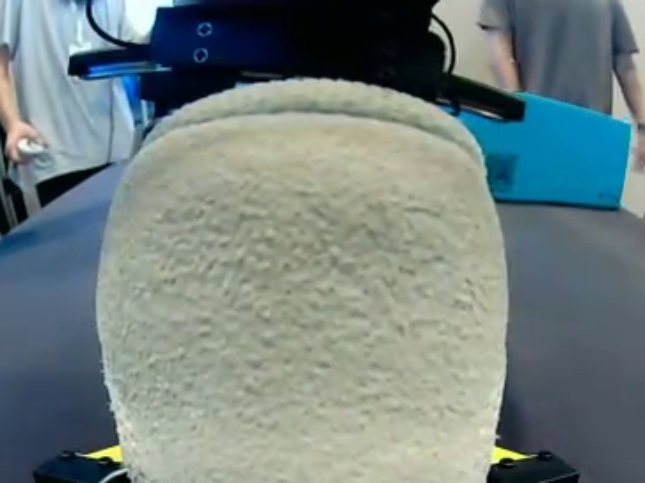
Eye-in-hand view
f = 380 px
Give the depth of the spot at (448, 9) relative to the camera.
About 174.2 cm
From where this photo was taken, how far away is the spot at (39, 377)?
About 15.6 cm
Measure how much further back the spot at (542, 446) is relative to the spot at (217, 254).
About 6.9 cm
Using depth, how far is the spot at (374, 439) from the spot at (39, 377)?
About 20.4 cm
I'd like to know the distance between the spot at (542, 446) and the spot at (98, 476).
About 15.8 cm
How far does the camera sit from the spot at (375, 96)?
About 5.7 cm
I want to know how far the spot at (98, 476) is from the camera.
About 5.6 cm
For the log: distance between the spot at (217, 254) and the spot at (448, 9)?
About 227.5 cm
